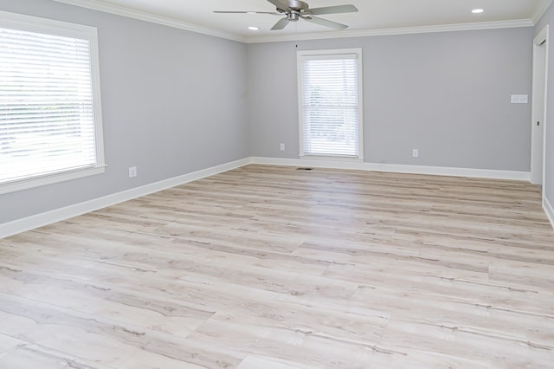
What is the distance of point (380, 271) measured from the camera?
3424 millimetres

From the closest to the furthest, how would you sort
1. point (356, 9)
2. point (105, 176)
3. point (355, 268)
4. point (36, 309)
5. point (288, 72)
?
point (36, 309) → point (355, 268) → point (356, 9) → point (105, 176) → point (288, 72)

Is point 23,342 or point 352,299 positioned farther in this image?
point 352,299

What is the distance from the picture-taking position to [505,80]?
687 centimetres

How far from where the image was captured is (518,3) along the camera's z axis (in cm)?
551

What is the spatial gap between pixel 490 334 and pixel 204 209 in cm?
359

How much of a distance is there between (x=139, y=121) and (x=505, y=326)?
192 inches

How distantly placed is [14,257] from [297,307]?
247cm

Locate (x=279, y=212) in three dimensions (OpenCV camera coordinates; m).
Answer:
(0.02, 0.31, 5.22)

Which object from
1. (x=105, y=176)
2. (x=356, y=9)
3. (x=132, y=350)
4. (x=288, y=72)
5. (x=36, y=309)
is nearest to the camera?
(x=132, y=350)

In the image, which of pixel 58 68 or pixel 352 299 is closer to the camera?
pixel 352 299

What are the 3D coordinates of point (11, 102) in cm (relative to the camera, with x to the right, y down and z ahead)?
(-249, -77, 443)

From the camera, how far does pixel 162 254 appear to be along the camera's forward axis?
3902 mm

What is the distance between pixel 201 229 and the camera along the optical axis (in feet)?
15.2

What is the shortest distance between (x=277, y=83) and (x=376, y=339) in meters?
6.57

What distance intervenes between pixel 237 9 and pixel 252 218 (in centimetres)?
260

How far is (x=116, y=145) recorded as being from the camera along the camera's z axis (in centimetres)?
571

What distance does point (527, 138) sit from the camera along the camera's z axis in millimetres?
6832

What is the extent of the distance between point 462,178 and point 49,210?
5628mm

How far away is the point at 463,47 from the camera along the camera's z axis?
705 cm

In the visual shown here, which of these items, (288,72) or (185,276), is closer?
(185,276)

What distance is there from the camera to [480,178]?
23.3ft

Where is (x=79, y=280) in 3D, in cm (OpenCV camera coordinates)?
(-141, 68, 336)
